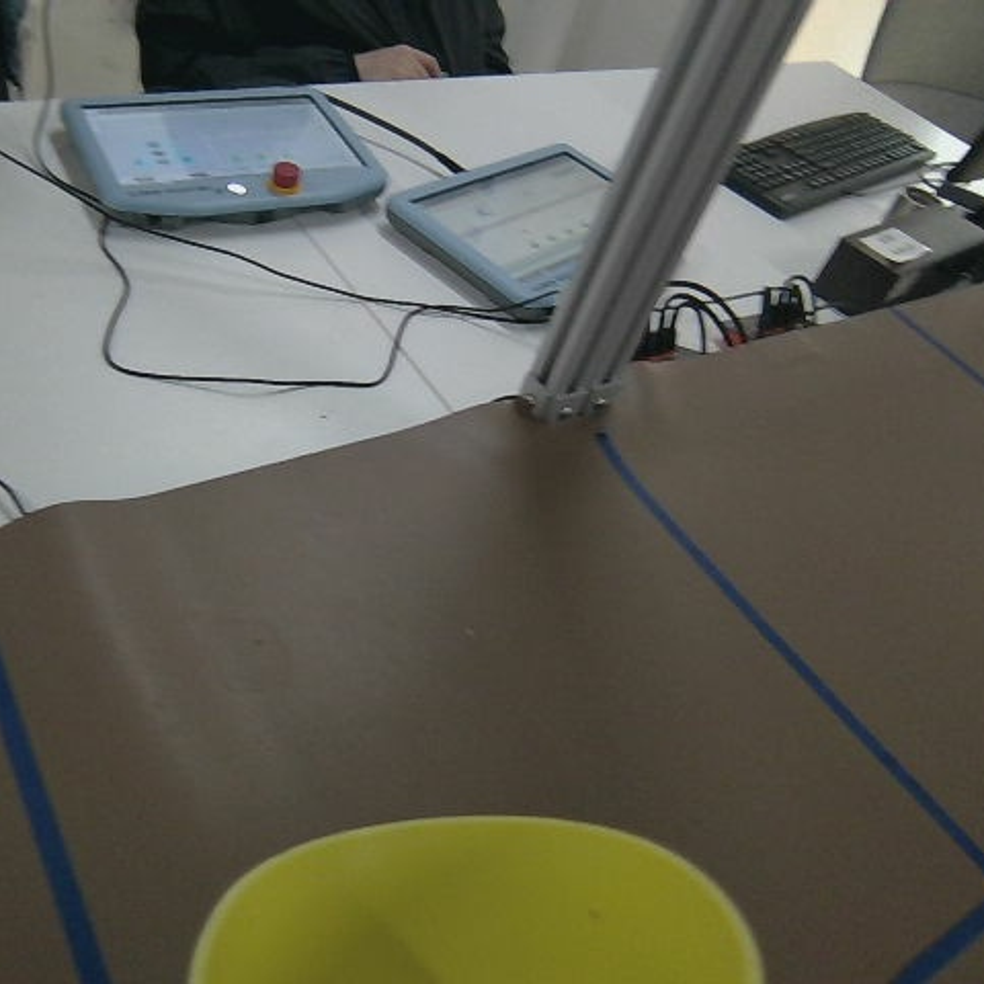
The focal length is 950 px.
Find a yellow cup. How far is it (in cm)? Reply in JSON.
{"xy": [447, 900], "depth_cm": 16.0}
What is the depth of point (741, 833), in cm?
46.8
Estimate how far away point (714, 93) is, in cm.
50.6
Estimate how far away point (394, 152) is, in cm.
105.7
